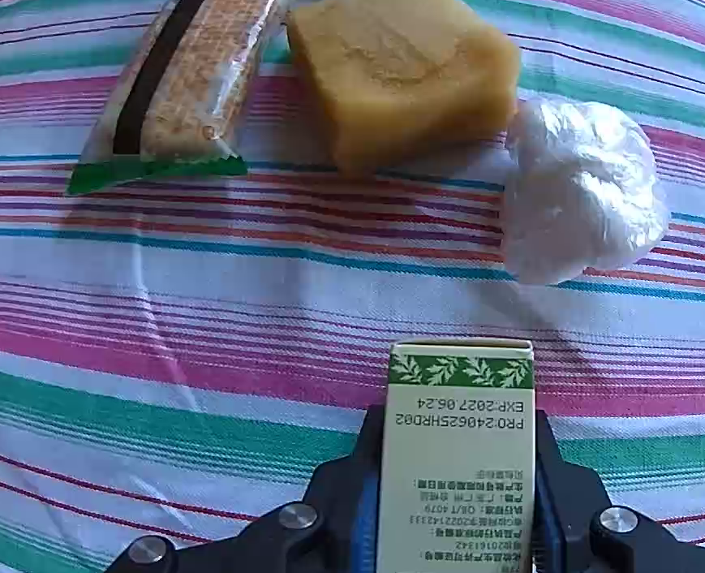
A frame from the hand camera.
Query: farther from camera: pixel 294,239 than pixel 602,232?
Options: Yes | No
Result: Yes
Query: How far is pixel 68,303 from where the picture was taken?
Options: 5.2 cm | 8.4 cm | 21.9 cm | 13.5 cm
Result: 13.5 cm
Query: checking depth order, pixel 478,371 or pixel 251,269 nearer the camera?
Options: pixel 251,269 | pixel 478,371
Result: pixel 478,371
